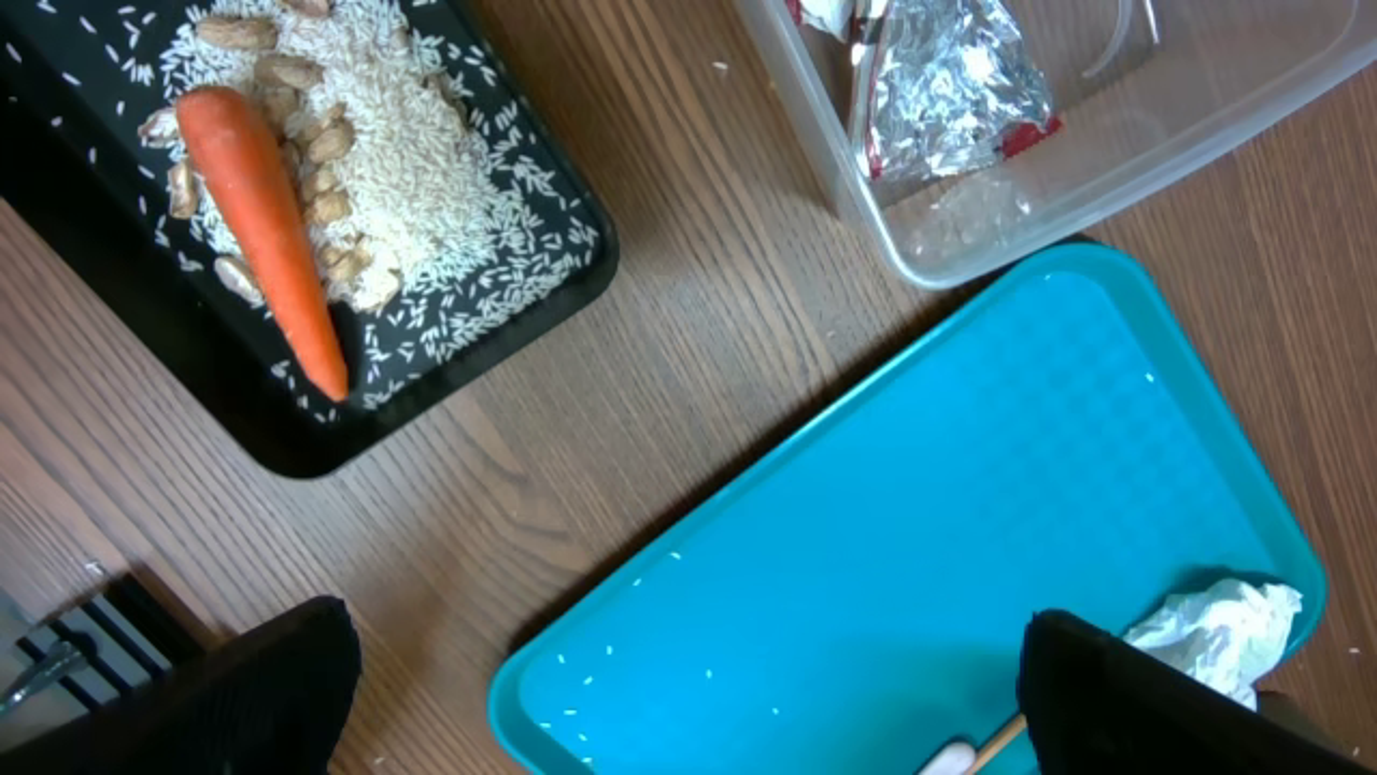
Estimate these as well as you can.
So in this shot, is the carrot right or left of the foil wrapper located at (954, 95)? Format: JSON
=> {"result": "left"}
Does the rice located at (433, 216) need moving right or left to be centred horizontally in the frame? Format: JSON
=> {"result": "right"}
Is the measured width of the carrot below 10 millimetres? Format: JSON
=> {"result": false}
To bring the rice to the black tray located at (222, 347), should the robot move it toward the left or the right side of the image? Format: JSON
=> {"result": "left"}
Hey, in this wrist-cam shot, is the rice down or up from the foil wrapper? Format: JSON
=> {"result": "down"}
